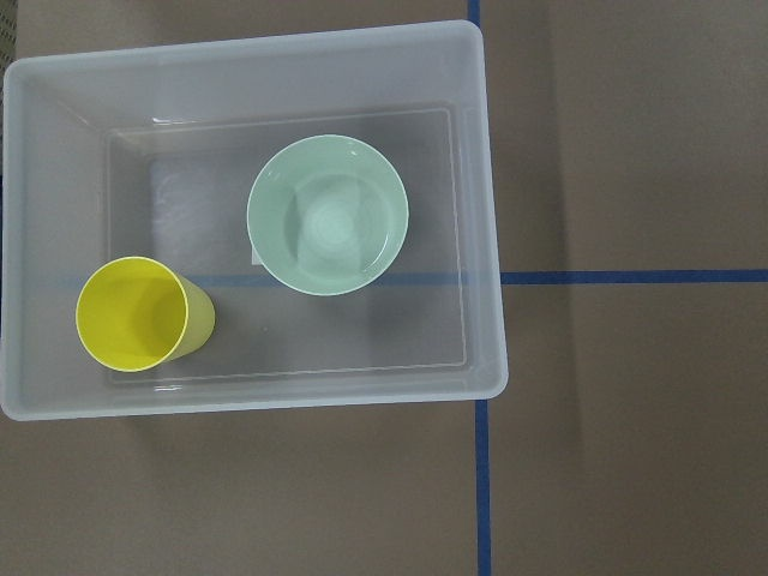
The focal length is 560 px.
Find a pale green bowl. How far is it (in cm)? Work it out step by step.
Position in the image: (327, 203)
Opposite edges: (256, 251), (400, 179)
Size in the image = √((400 − 256)² + (251 − 179)²) = 161 px
Actual size ≈ 12.0 cm
Distance from the camera = focal length × actual size ÷ size in the image = 560 × 12.0 ÷ 161 = 41.7 cm
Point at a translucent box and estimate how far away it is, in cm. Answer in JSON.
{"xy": [137, 149], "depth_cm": 46.9}
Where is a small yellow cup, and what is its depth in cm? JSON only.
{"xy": [142, 317], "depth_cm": 43.2}
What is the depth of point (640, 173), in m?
0.444
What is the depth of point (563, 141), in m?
0.450
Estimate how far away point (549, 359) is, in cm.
43.4
